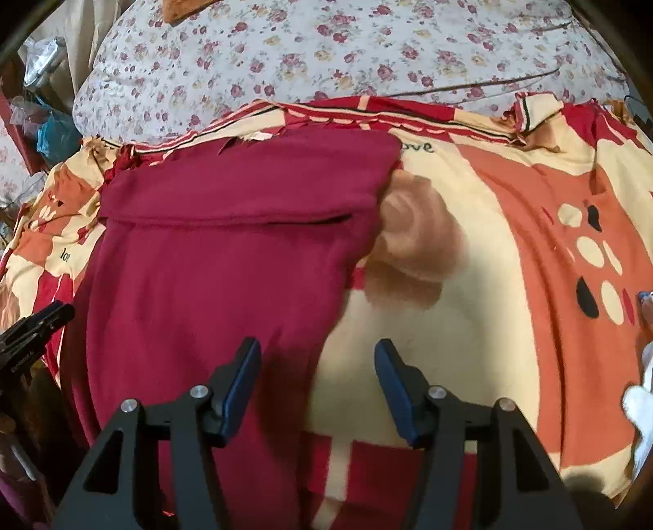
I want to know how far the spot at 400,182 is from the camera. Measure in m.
0.208 meters
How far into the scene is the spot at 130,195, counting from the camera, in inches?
10.4 inches
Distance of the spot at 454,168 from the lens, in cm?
21.1 centimeters
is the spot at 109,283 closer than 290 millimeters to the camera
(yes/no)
yes
